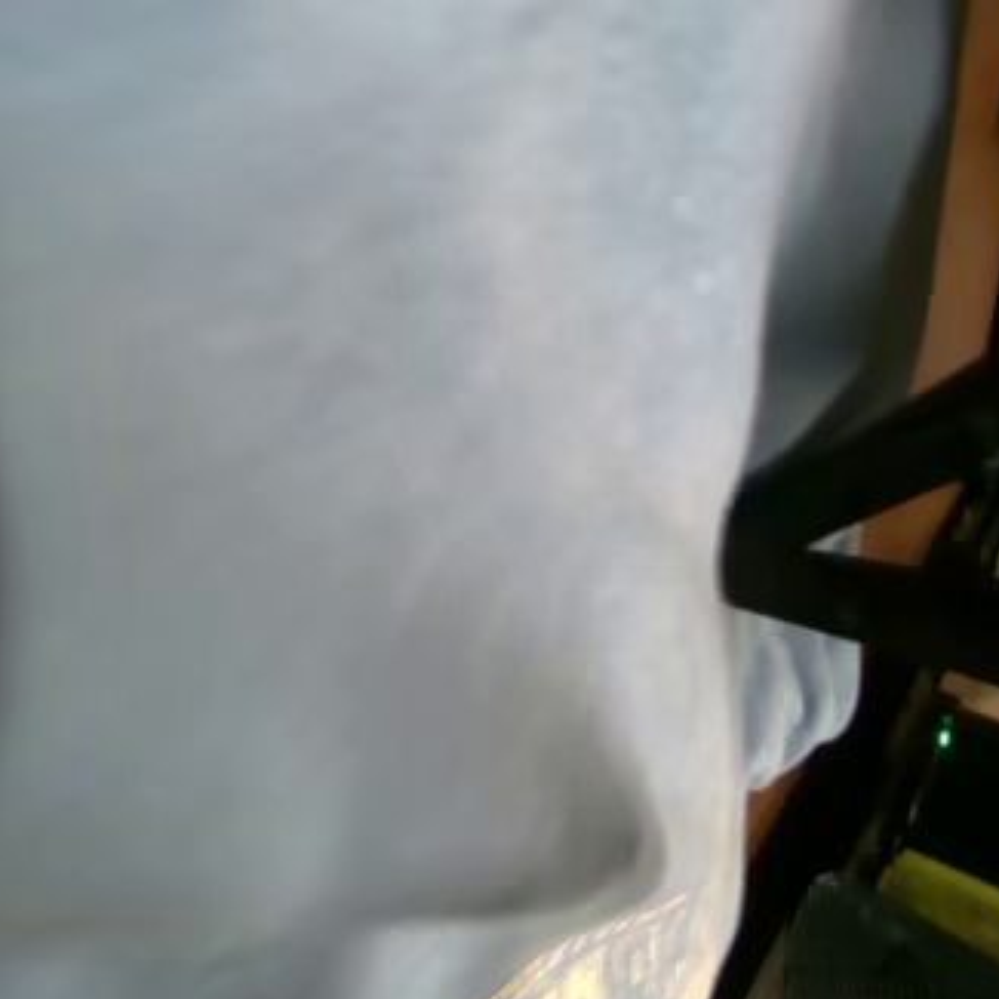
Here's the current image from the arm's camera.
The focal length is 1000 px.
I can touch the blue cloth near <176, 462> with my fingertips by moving 2.1 centimetres left, 3.6 centimetres up and 2.5 centimetres forward.
